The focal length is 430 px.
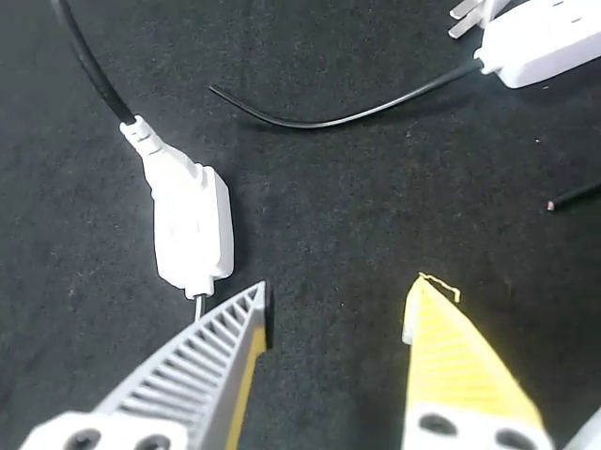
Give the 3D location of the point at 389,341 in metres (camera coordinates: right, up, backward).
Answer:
(0.036, -0.045, -0.157)

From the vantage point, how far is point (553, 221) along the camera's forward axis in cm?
15.9

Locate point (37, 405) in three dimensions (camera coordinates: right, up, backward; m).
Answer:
(-0.108, -0.080, -0.183)

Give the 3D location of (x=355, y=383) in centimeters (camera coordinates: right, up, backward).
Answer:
(2.4, -5.9, -15.4)

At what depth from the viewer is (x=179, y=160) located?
17.0 cm

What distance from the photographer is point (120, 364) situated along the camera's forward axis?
0.181 m

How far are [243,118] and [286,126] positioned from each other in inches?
0.99

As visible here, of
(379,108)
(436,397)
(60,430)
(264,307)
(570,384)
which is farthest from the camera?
(379,108)

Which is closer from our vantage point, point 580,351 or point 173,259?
point 580,351

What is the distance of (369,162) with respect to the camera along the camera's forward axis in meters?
0.188

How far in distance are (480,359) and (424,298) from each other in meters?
0.029

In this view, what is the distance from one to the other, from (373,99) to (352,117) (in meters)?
0.015

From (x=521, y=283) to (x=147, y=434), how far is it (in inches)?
5.33

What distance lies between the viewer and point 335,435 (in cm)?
14.9

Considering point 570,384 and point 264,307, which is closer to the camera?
point 264,307

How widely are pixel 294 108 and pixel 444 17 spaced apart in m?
0.086

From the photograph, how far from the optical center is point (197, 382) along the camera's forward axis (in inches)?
3.44

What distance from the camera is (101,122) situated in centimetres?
24.0

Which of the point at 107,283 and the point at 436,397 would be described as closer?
the point at 436,397

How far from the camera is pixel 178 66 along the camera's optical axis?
0.243 meters

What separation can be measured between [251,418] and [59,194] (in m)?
0.154

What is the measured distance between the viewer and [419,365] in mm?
103

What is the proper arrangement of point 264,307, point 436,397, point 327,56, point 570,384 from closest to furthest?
point 436,397, point 264,307, point 570,384, point 327,56
